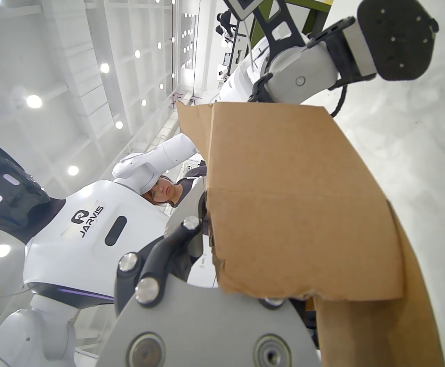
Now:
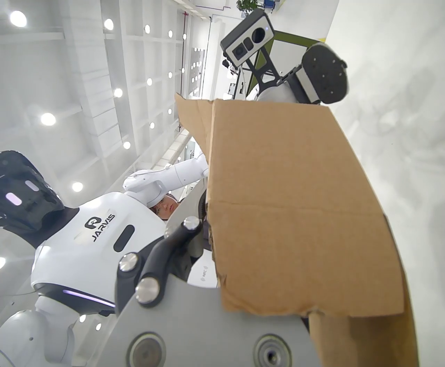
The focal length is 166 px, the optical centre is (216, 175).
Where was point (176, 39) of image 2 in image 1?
[164, 4]
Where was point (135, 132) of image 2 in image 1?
[126, 111]
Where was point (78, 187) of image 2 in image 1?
[74, 171]
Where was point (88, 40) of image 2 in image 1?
[67, 11]
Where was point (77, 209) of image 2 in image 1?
[63, 201]
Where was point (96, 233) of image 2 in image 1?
[84, 227]
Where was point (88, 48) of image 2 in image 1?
[69, 20]
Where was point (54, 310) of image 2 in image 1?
[51, 308]
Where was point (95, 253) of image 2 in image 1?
[85, 249]
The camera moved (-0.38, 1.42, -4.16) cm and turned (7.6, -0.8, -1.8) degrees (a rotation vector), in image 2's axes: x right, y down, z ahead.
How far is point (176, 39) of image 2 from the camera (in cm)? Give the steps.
In image 1: (164, 4)
Lens distortion: too large to triangulate
Estimated depth: about 629.3 cm
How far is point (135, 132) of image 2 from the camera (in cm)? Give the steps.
In image 1: (126, 111)
Lens distortion: small
With the camera's turn undone = (126, 111) rotated by (-7.6, 0.8, 1.8) degrees = (134, 133)
Parallax in x = 134 - 135 = -1 px, too small to triangulate
Estimated depth: about 556.2 cm
